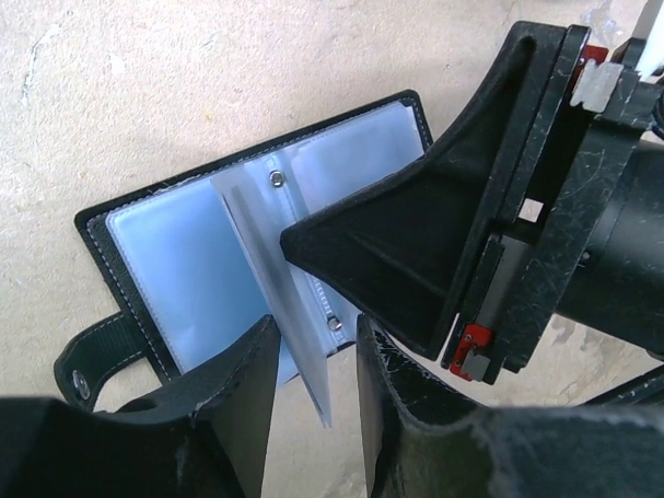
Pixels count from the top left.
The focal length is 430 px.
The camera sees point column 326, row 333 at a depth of 20 cm.
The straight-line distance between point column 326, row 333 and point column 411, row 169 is 10 cm.
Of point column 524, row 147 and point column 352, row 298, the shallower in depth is point column 524, row 147.
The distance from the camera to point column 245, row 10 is 18 cm.
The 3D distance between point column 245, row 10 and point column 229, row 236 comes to 9 cm.
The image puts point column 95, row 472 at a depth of 4 cm.
